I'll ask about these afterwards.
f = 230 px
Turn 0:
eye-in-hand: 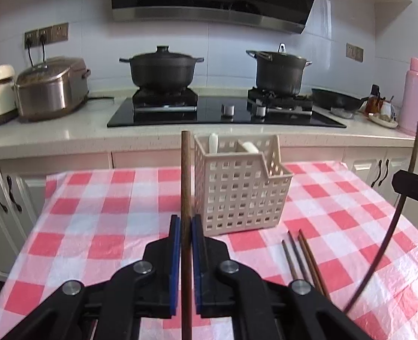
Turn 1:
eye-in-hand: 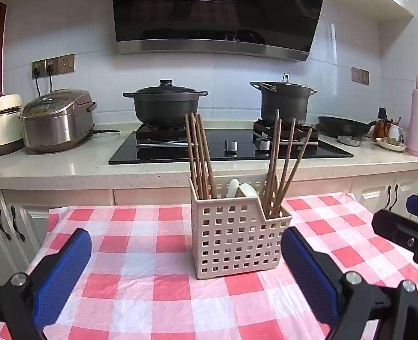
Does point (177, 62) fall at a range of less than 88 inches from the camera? Yes
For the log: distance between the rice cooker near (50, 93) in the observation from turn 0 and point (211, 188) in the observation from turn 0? Around 25.6 inches
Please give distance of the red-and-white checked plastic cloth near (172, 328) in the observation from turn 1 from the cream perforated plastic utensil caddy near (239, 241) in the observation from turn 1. Around 6.1 inches
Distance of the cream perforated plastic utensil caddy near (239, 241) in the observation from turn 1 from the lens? Around 12.8 inches
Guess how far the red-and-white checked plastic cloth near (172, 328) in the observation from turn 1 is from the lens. Around 9.9 inches
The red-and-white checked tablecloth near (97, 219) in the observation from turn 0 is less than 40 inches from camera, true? Yes
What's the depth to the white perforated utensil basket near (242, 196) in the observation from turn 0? Around 13.6 inches
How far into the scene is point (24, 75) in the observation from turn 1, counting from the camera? Around 33.3 inches
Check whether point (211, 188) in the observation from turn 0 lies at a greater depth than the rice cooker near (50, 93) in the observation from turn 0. No
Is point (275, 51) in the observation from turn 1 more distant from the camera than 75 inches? No
